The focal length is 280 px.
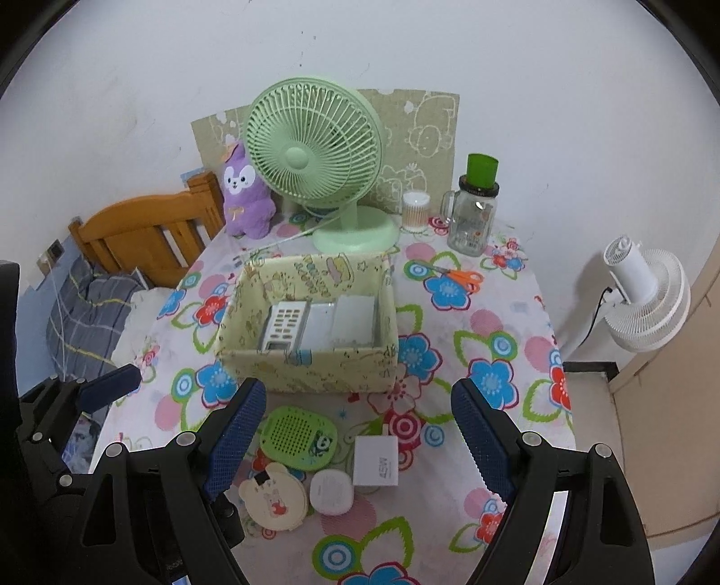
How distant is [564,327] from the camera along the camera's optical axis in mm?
788

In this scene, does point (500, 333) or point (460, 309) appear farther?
point (460, 309)

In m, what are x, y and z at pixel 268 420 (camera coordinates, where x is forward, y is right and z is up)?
(0.306, -0.109, -0.136)

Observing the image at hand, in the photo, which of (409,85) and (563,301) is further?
(563,301)

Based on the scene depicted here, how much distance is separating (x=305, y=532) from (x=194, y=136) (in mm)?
789

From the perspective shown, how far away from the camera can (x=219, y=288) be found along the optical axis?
1.573 feet

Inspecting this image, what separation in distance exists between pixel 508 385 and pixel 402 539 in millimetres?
232

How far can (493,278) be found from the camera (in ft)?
1.464

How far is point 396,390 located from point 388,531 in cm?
17.2

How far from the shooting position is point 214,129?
0.481 m

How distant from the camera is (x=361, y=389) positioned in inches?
12.35

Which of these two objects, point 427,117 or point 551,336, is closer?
point 551,336

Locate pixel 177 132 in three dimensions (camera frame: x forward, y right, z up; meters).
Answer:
(0.478, -0.452, 0.441)

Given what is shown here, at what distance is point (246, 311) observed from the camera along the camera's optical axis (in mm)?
341

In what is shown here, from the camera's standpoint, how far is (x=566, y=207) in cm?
49.0

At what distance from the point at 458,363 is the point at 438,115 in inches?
17.72

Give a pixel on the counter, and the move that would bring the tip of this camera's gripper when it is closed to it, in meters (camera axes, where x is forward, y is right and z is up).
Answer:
(503, 315), offset (0.263, 0.227, 0.026)

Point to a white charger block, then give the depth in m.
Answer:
(377, 460), 0.253 m

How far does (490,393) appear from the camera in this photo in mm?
313
